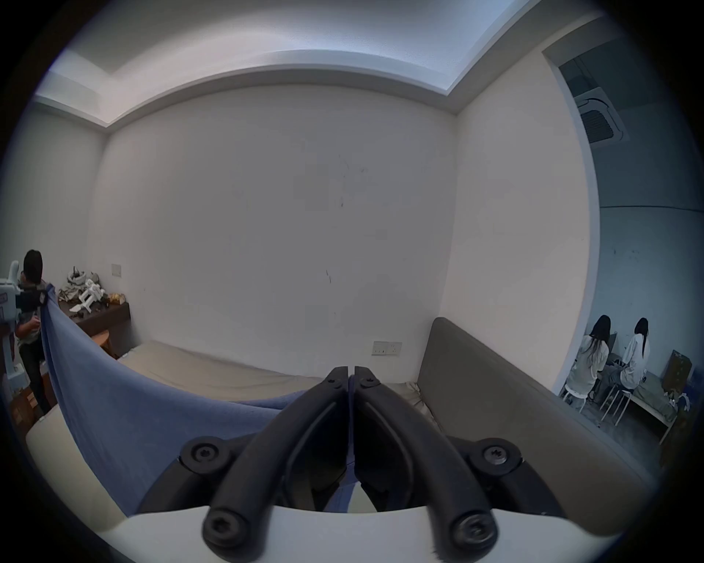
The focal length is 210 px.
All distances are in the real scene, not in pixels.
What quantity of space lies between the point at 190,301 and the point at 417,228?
4.789 feet

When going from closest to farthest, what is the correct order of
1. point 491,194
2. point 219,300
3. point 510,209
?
1. point 510,209
2. point 491,194
3. point 219,300

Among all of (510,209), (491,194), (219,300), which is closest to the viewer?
(510,209)

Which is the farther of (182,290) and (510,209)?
(182,290)

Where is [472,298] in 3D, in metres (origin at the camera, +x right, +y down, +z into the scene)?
(0.583, 0.079, 0.905)

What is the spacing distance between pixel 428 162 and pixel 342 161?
507mm

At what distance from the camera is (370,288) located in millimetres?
1136

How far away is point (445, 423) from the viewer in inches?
31.62

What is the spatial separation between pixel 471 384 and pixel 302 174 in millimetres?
1303

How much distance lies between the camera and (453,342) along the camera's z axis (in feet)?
3.010

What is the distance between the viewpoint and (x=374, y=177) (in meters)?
1.046

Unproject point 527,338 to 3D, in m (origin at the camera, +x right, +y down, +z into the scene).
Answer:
(0.612, 0.196, 0.541)

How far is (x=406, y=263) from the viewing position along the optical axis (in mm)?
1131

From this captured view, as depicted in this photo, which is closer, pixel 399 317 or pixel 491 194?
pixel 491 194

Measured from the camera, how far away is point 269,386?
3.328 feet

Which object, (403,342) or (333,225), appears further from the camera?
(403,342)

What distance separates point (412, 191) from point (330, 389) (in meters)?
1.187

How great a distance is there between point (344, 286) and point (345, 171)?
24.94 inches

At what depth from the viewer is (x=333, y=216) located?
106.3cm

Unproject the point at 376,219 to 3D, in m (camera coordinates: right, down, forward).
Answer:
(0.130, -0.338, 1.082)

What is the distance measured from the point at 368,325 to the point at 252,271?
72.6 centimetres

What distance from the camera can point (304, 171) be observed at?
1011mm

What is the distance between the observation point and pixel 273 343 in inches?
44.98
